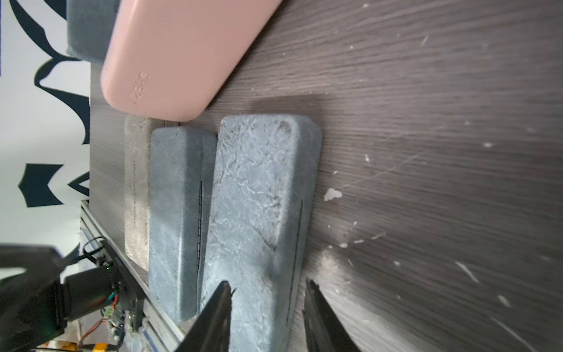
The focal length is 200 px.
Tell me how much more distant the surface at 72,187 is than the surface at 353,94.
Approx. 41.6 cm.

Find the real distance, not the image one, between the surface at 69,126 and the case at 259,213.
Approx. 64.5 cm.

Camera-to-case at 259,213 range?
Approx. 11.1 cm.

